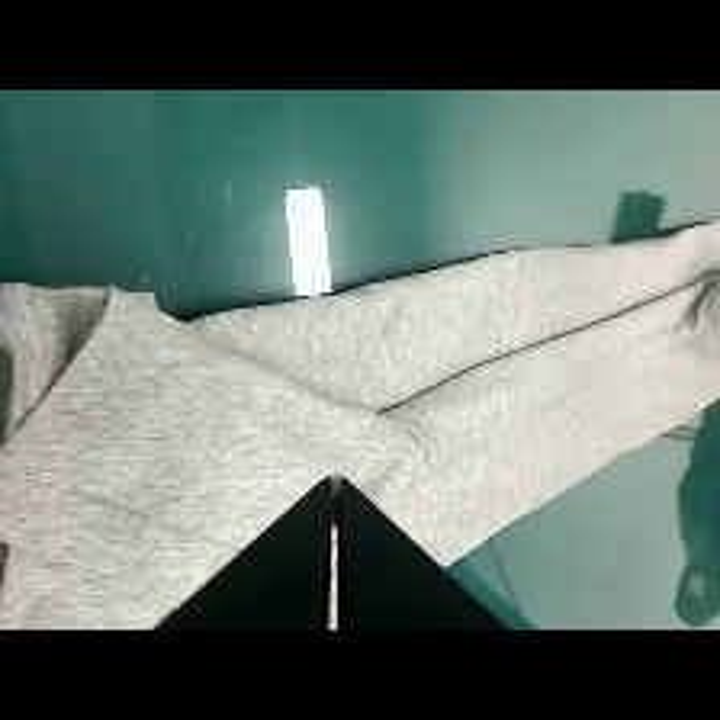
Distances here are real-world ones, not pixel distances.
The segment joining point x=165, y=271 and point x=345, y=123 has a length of 4 inches.
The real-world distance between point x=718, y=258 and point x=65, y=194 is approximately 15 inches.
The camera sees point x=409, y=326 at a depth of 14 inches.
